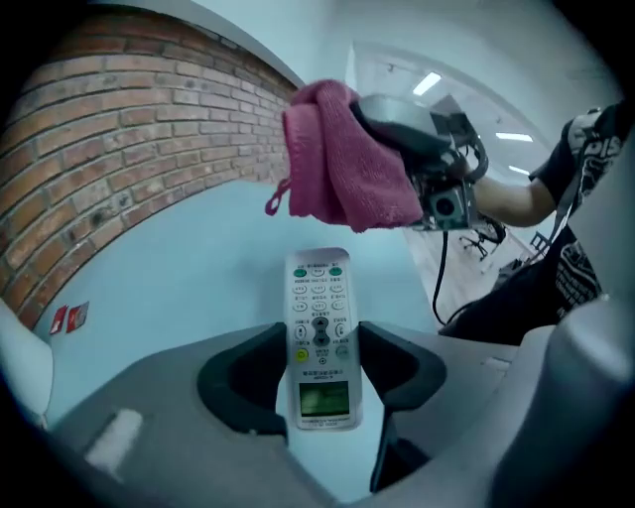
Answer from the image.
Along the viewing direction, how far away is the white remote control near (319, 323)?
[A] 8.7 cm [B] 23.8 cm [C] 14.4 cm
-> [A]
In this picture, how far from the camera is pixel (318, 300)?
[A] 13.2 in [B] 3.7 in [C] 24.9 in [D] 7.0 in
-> [B]
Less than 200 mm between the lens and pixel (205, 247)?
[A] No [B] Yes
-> [A]
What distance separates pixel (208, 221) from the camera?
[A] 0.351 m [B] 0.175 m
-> [A]
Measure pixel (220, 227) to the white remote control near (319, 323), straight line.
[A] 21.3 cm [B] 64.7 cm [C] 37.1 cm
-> [C]
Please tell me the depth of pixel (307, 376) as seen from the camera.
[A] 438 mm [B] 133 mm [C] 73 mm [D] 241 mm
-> [C]
